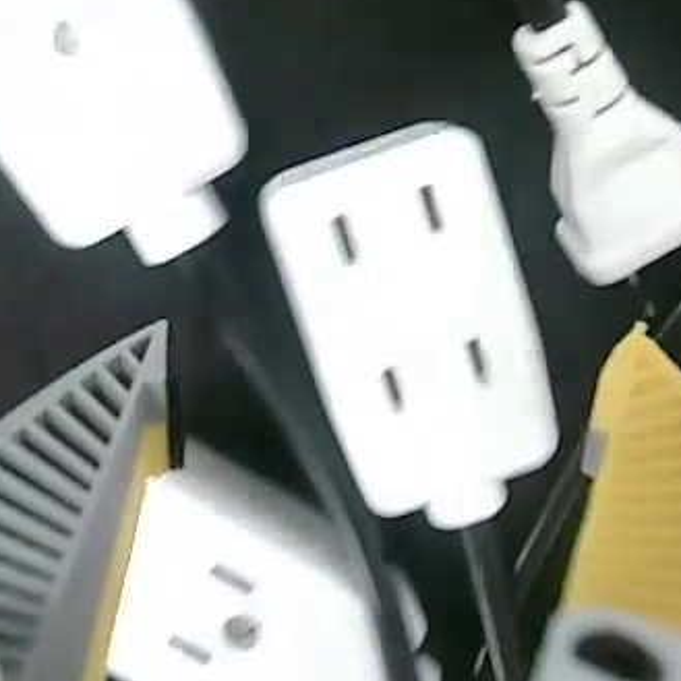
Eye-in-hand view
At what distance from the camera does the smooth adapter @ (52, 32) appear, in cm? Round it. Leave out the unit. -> 11
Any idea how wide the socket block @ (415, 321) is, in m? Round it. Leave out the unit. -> 0.03
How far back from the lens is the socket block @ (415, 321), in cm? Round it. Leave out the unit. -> 11
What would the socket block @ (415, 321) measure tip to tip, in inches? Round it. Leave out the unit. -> 2
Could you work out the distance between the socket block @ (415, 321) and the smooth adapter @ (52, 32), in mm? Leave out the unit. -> 55
